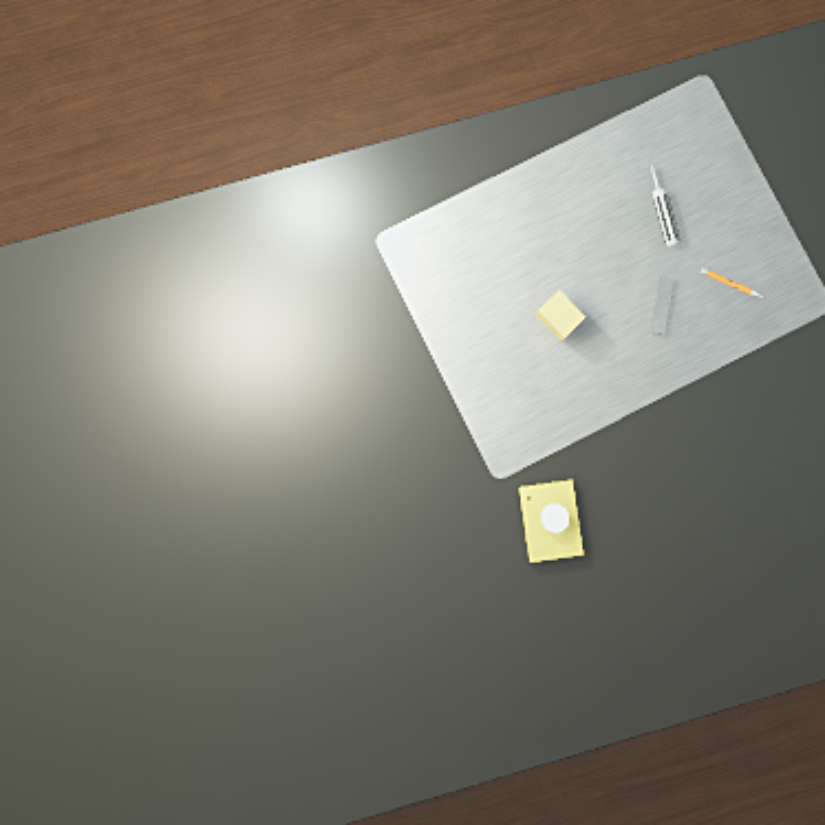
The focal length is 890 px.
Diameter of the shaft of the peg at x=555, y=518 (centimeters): 3
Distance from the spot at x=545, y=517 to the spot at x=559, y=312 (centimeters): 25
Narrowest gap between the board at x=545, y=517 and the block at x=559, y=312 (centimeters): 17
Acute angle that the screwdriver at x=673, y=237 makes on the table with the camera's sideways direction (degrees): 76
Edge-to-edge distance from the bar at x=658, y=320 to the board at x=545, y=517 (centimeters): 21
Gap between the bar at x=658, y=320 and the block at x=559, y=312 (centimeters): 9
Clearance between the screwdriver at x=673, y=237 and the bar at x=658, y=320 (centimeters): 4
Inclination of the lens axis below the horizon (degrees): 86
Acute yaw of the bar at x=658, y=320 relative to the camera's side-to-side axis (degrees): 79
